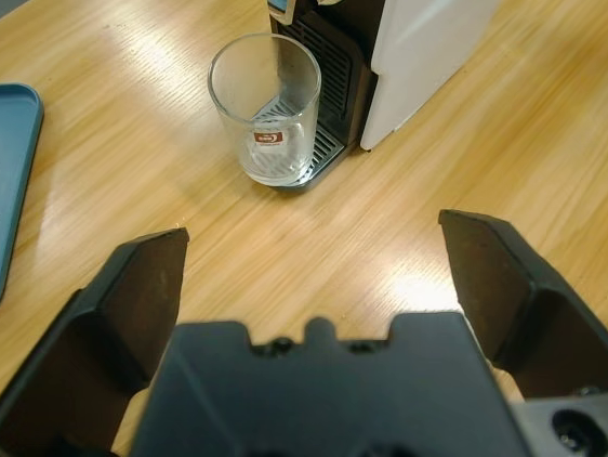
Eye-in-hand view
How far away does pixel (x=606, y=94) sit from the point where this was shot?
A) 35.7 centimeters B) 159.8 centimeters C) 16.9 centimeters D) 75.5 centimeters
A

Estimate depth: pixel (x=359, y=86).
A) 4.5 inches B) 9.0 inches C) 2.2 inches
B

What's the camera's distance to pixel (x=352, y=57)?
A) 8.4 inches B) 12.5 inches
A

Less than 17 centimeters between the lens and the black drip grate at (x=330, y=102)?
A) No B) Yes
A

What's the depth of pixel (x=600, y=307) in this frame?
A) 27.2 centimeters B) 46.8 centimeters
A

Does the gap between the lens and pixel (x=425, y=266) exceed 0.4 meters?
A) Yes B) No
B

